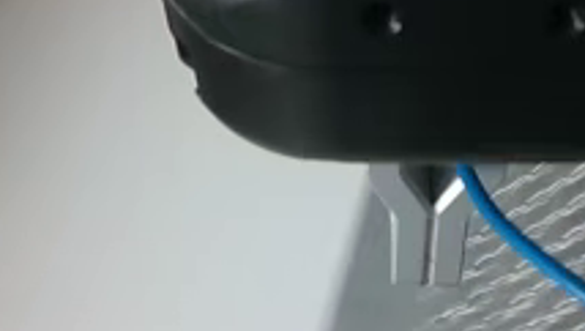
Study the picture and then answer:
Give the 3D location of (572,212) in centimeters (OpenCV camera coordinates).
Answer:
(13.7, 2.2, 39.7)

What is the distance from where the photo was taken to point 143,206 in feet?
1.639

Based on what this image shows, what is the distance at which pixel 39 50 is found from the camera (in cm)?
63.9

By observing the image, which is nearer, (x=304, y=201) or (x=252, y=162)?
(x=304, y=201)

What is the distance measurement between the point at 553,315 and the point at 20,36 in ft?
1.537

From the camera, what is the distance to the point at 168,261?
0.468m

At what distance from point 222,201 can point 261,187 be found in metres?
0.024

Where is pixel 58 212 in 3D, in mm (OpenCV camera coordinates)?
(-142, 29, 522)

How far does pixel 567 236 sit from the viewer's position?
0.390m

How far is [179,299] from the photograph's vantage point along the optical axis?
0.448 m

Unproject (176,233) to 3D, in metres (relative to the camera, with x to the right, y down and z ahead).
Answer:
(-0.066, 0.039, 0.478)

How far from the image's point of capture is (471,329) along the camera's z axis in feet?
1.237

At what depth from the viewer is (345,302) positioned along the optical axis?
41.0cm

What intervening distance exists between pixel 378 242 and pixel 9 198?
0.838 ft

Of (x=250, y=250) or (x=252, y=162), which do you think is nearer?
(x=250, y=250)

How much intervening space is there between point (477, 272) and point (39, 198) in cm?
28.5

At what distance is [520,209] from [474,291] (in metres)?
0.051

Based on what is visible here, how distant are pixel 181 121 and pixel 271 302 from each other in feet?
0.518

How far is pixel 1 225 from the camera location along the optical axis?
1.751 feet

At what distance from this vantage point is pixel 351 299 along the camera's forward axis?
1.344 feet
